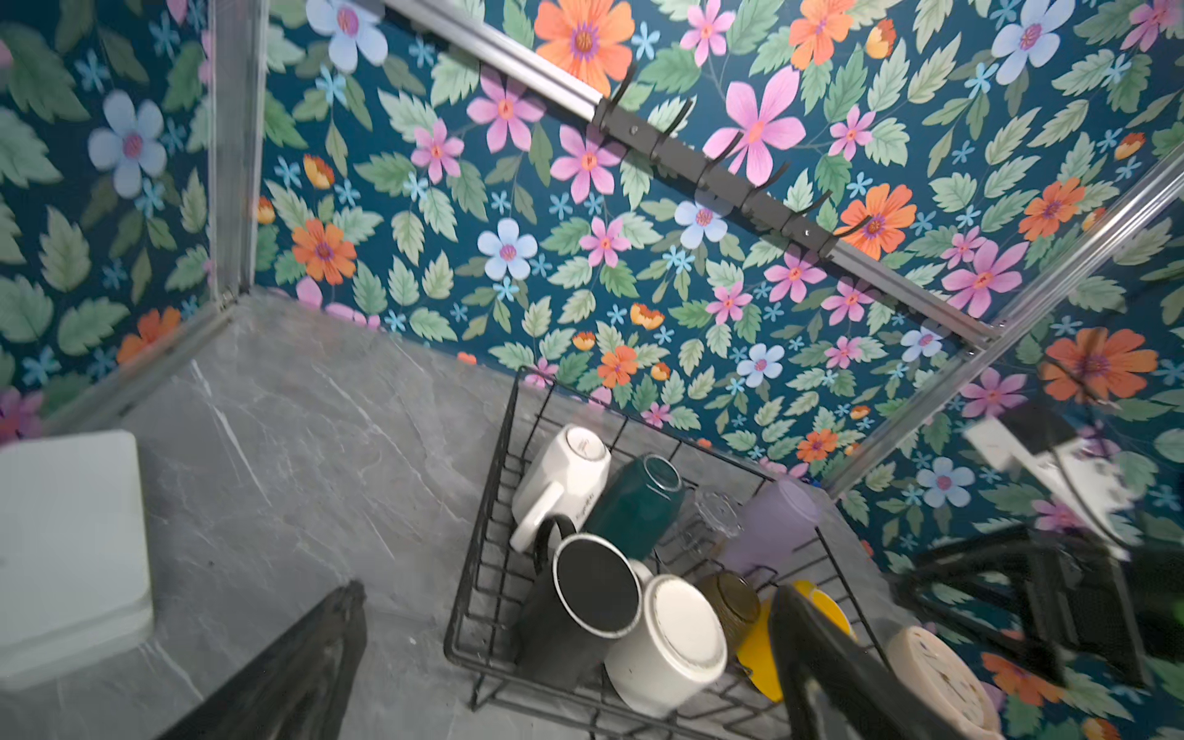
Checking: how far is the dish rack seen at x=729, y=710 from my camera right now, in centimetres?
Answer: 43.5 centimetres
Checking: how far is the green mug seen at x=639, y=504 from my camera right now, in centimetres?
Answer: 43.2 centimetres
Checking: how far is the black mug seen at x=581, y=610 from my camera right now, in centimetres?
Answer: 30.5 centimetres
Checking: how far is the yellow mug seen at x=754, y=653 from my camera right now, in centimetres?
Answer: 42.3 centimetres
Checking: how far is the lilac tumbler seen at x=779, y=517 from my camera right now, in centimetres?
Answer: 49.1 centimetres
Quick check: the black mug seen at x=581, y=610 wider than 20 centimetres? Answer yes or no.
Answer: no
